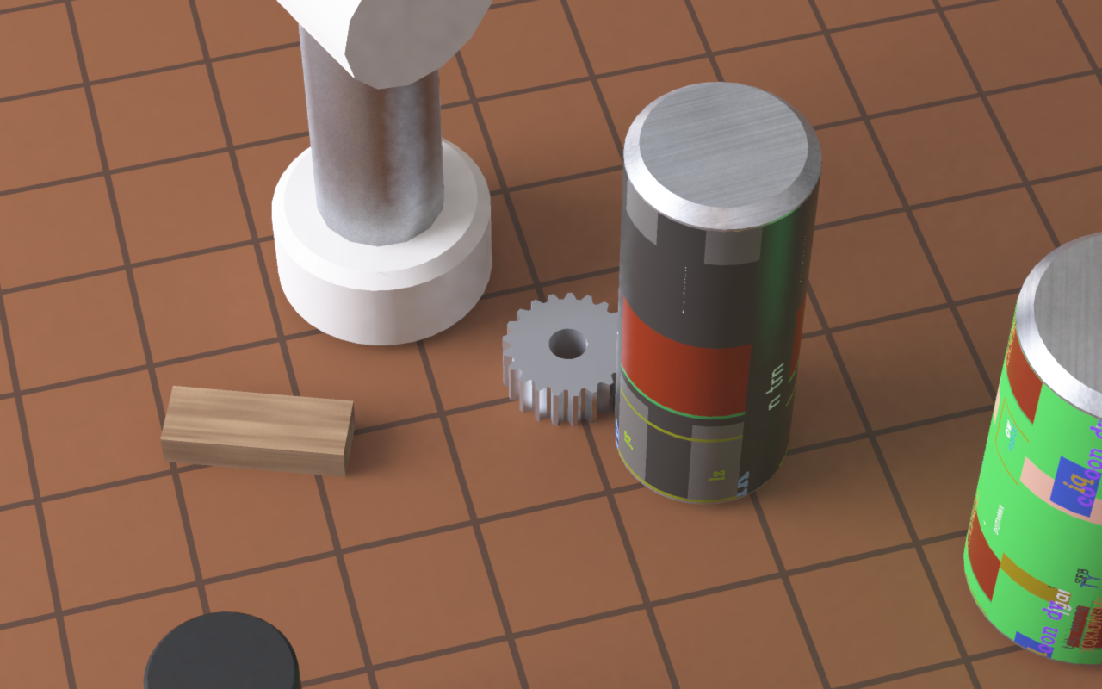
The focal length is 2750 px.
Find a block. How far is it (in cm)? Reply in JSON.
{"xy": [258, 431], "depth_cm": 82.4}
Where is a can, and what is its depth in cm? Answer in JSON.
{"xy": [712, 288], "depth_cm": 73.7}
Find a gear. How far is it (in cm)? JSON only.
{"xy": [562, 359], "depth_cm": 83.6}
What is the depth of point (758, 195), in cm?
72.0
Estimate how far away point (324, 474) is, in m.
0.828
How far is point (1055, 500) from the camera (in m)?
0.730
